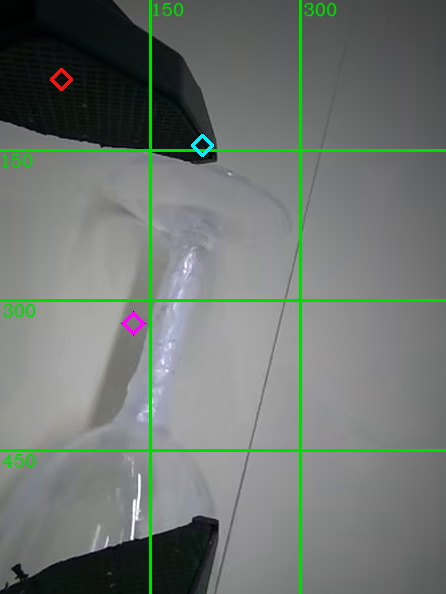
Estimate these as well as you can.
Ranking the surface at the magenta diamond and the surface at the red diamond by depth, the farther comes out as the surface at the magenta diamond.
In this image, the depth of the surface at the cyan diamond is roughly nine centimetres.
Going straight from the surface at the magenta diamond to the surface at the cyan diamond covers thirteen centimetres.
